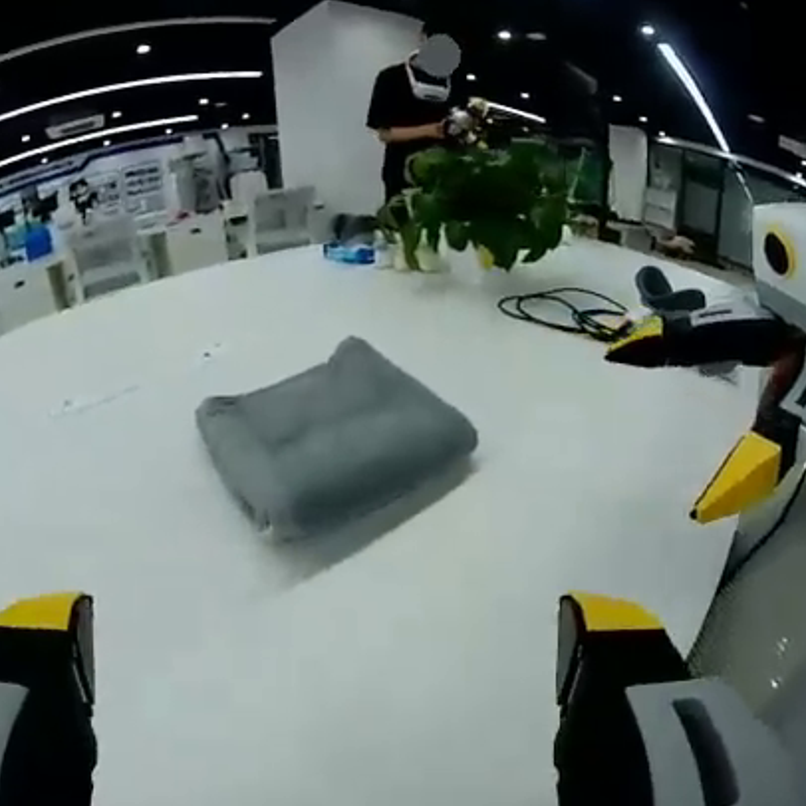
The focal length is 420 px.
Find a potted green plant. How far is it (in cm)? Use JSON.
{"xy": [489, 199], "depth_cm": 63.0}
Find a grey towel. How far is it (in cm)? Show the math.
Pixel: (334, 437)
Endpoints: (222, 484), (432, 393)
Apparent span = √((432 - 222)² + (484 - 393)²) = 229 px
Physical span ≈ 18.6 cm
Depth = focal length × physical span / apparent span = 420 × 18.6 / 229 = 34.1 cm
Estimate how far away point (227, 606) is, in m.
0.23
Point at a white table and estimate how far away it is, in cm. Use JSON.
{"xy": [217, 683], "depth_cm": 18.7}
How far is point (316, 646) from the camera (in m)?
0.21
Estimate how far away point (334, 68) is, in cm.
223.4
